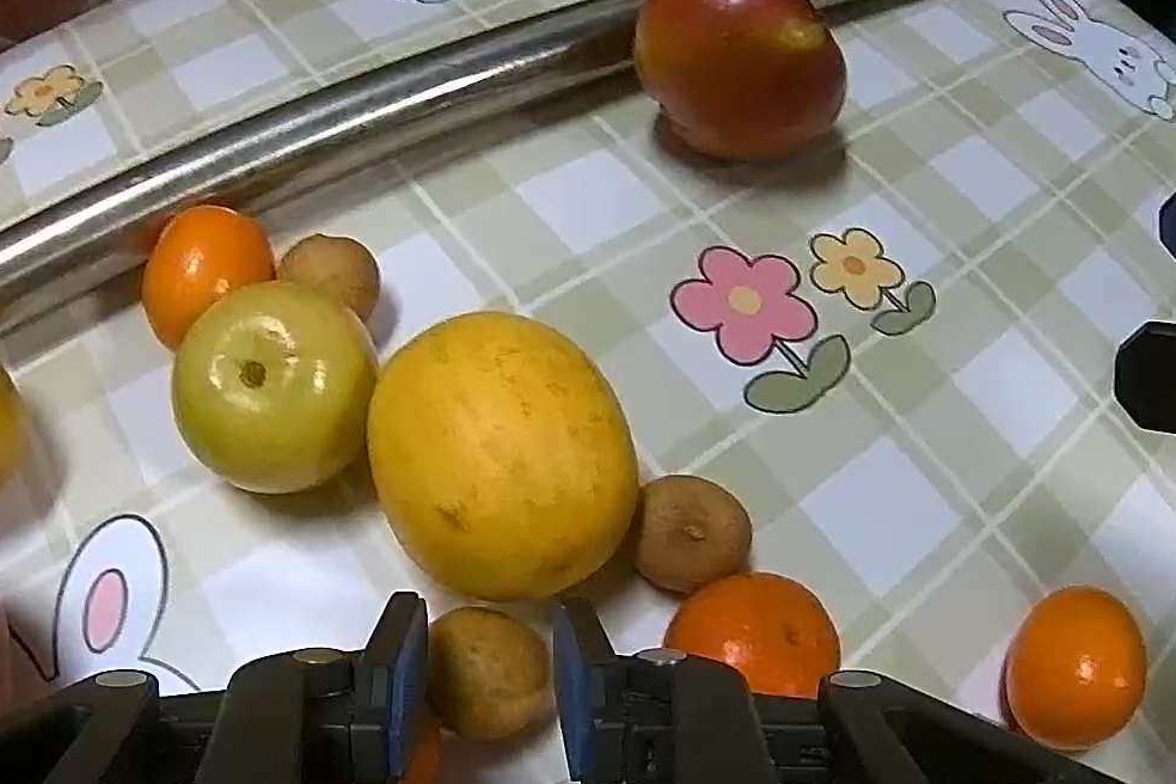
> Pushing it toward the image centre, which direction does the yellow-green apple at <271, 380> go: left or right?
right
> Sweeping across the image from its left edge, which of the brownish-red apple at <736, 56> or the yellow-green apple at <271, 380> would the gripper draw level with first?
the yellow-green apple
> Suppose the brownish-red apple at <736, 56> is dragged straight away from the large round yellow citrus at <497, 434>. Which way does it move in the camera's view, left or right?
right
